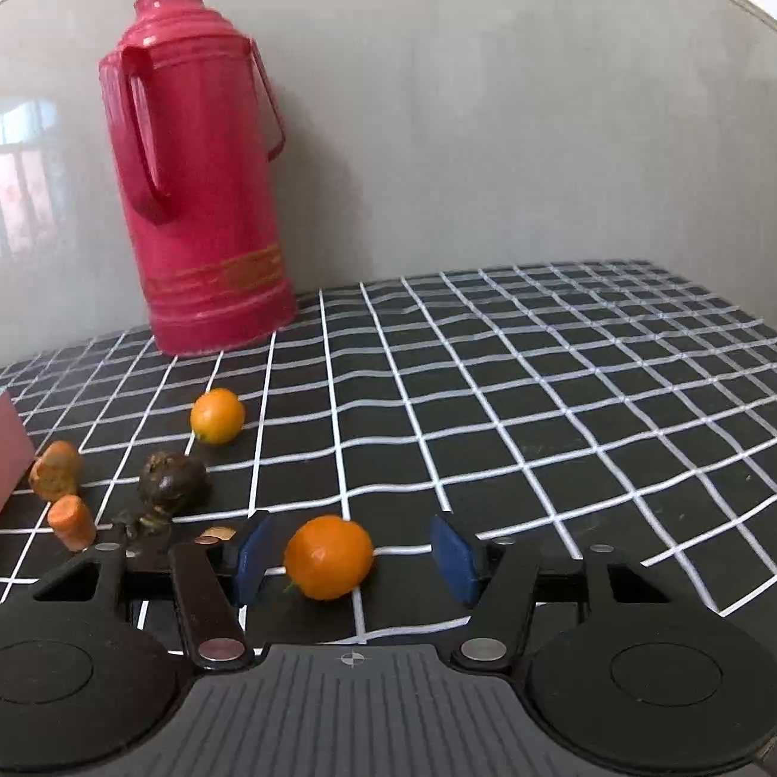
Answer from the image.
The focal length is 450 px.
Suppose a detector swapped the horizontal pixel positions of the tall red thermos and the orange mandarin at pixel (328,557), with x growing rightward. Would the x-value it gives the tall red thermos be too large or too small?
too large
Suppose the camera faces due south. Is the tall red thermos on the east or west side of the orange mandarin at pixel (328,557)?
east
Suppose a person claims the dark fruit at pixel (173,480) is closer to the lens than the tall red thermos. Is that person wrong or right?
right
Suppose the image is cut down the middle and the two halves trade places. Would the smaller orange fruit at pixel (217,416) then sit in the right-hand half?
yes
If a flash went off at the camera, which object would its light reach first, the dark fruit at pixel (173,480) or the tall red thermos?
the dark fruit
